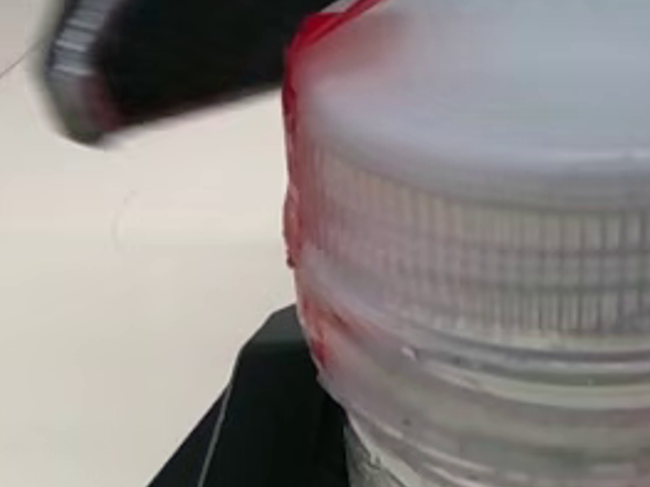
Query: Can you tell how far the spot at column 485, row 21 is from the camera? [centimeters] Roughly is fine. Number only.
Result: 6
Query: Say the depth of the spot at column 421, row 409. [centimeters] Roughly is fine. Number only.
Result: 6
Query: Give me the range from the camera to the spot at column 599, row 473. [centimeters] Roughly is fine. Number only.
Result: 5
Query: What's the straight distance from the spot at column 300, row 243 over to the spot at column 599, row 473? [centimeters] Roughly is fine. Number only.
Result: 2
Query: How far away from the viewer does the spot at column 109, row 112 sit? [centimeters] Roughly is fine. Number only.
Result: 7
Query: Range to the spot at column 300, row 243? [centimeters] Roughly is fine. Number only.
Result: 6
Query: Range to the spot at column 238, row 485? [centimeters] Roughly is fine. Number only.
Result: 6
